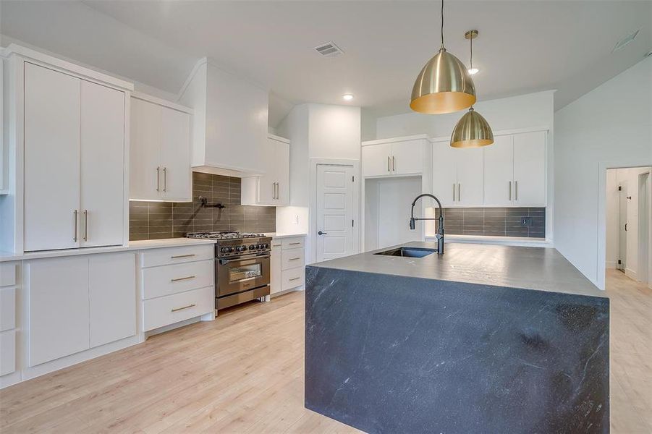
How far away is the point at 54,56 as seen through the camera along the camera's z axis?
2.90 m

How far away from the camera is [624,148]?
452cm

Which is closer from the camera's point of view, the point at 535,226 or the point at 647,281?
the point at 535,226

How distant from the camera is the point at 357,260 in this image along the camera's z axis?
6.71ft

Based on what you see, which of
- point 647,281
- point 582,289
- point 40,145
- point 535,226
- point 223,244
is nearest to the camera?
point 582,289

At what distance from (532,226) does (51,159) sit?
5.50 metres

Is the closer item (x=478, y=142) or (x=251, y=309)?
(x=478, y=142)

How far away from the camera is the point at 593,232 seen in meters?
4.73

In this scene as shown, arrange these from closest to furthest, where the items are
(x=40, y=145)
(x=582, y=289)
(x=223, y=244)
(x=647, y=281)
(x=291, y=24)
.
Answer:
1. (x=582, y=289)
2. (x=40, y=145)
3. (x=291, y=24)
4. (x=223, y=244)
5. (x=647, y=281)

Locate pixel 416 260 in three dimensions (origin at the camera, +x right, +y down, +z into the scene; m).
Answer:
(0.59, 0.28, 2.06)

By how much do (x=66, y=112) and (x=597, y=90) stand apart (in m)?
6.56

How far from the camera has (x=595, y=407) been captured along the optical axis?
3.99 feet

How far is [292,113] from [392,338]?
14.2 ft

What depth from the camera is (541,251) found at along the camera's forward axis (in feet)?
8.66

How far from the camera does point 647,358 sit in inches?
105

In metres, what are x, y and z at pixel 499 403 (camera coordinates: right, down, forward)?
(0.77, 0.83, 1.40)

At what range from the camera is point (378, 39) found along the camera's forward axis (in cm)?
318

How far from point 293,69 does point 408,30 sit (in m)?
1.45

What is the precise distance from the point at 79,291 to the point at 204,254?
117 cm

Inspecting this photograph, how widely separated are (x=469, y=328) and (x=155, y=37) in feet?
12.2

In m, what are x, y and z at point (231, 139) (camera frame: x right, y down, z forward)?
(-1.16, -0.94, 3.86)

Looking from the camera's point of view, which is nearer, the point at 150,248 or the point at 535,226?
the point at 150,248

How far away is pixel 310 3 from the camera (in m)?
2.66
